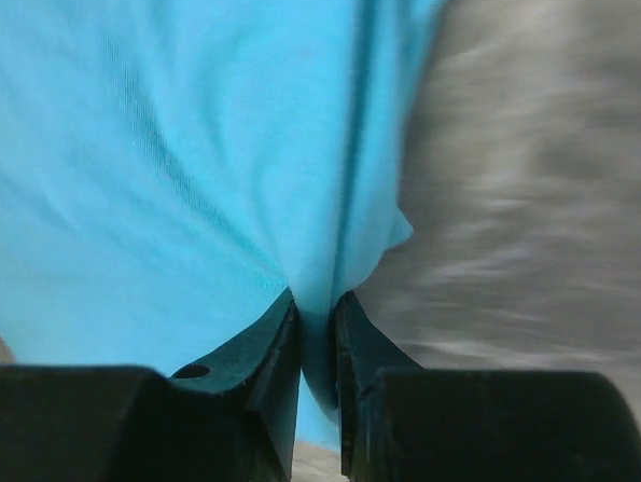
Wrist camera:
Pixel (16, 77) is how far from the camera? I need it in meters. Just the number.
0.177

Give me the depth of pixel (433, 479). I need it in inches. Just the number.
1.1

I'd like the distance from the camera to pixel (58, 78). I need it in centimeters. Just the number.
17.1

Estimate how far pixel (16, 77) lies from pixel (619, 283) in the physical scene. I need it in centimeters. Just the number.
24.0

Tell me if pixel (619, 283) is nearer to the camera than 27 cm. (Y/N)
Y

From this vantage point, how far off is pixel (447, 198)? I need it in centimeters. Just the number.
13.7

